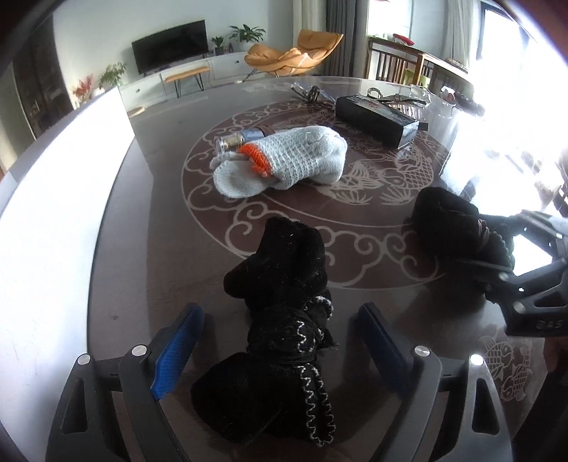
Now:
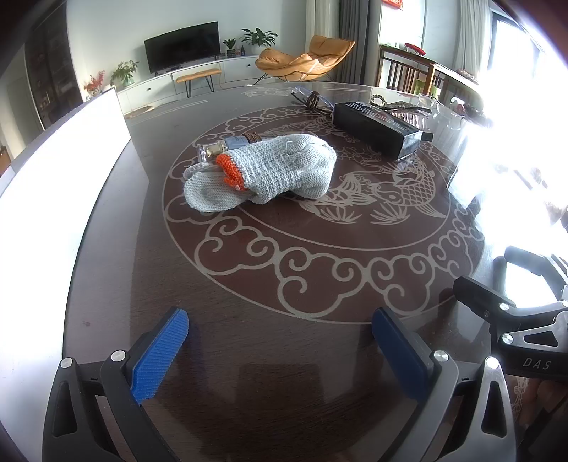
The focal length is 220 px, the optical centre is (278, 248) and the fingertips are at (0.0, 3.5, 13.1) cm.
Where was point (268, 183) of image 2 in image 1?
[292, 169]
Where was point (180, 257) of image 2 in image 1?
[211, 242]
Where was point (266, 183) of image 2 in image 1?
[290, 169]
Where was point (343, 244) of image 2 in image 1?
[360, 222]
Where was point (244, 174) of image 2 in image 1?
[271, 162]
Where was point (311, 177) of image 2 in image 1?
[328, 164]
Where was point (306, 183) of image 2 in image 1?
[324, 169]
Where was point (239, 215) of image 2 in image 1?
[263, 200]
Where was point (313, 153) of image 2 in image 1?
[329, 143]
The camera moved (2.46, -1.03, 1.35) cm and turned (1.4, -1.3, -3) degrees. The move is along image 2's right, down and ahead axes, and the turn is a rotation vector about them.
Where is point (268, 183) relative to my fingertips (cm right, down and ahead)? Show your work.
In image 1: (292, 169)
Lens distortion: small
With the camera's turn undone = (292, 169) rotated by (-1.4, 1.3, 3) degrees = (301, 176)
Disparity in x = 301 − 268 = 33 px
Pixels from centre = 301 − 278 = 23 px
Depth = (focal length × move right − pixels from centre × move ahead) / disparity = (220 × 2.46 − 23 × 1.35) / 33 = (541.2 − 31.05) / 33 = 510.15 / 33 = 15.5 cm
Right of the camera ≈ -0.7 cm
Down from the camera ≈ -4.8 cm
Offset = (right, down, depth) − fingertips = (-0.7, -4.8, 15.5) − (0.0, 3.5, 13.1) = (-0.7, -8.3, 2.4) cm
Between the fingers? no
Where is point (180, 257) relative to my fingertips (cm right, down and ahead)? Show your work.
In image 1: (211, 242)
Lens distortion: too large to triangulate
Estimated depth ≈ 15.2 cm
Right of the camera ≈ -7.2 cm
Down from the camera ≈ 0.6 cm
Offset = (right, down, depth) − fingertips = (-7.2, 0.6, 15.2) − (0.0, 3.5, 13.1) = (-7.2, -2.9, 2.1) cm
Between the fingers? no
